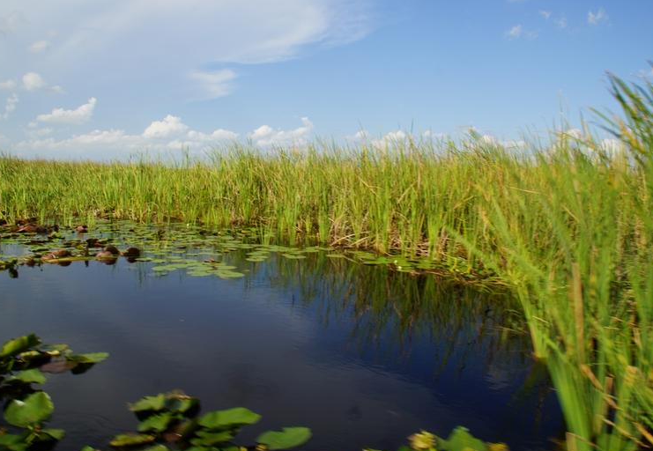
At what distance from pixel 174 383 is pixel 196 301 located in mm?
1421

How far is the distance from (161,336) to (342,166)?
426 cm

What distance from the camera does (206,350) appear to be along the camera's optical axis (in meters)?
2.72

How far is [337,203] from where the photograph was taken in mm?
6341

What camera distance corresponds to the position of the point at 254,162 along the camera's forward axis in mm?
8003

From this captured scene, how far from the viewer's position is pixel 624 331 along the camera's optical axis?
1.85 meters

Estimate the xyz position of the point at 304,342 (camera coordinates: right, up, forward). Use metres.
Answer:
(-0.14, -0.75, 2.93)

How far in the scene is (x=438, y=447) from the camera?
174 centimetres

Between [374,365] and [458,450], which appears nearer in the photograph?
[458,450]

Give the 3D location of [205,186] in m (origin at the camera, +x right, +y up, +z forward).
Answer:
(-2.19, 0.71, 8.26)

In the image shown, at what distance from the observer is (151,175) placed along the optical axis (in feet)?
32.2

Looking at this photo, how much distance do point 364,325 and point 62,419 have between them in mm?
1931

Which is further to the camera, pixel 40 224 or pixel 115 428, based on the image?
pixel 40 224

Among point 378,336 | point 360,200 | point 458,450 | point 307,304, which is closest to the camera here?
point 458,450

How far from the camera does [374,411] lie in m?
2.10

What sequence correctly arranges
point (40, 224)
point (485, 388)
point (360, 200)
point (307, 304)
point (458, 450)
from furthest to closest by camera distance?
1. point (40, 224)
2. point (360, 200)
3. point (307, 304)
4. point (485, 388)
5. point (458, 450)

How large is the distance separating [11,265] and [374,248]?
4043mm

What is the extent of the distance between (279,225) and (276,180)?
2.59 ft

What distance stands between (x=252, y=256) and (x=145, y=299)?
1.71m

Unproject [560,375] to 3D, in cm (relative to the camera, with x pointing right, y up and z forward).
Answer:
(83, -53, 161)

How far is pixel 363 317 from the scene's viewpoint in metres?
3.44

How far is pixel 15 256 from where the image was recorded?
5.15 m

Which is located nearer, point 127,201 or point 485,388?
point 485,388
